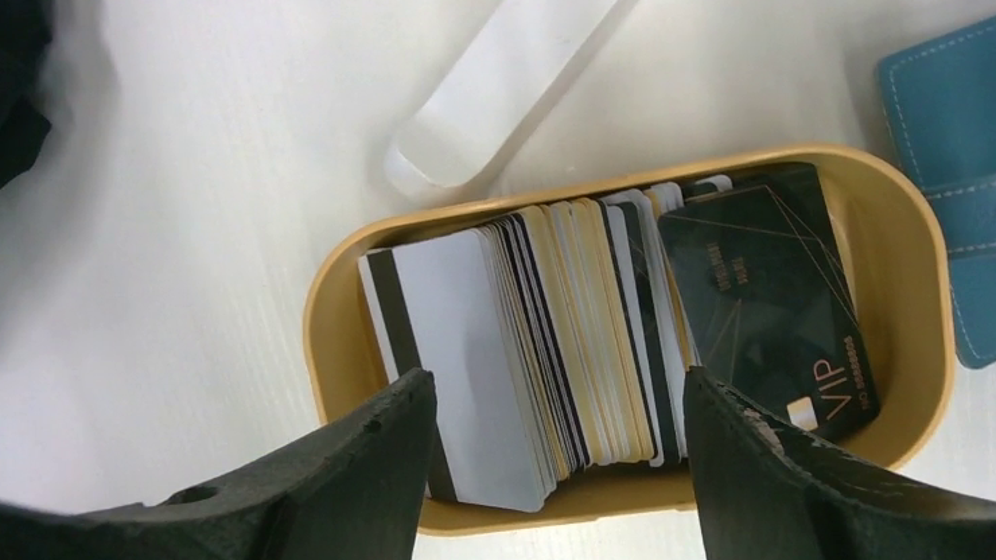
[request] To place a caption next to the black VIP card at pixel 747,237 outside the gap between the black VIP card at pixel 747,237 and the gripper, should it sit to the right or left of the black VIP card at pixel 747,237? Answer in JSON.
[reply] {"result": "right"}
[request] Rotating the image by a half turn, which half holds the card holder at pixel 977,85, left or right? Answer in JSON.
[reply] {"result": "left"}
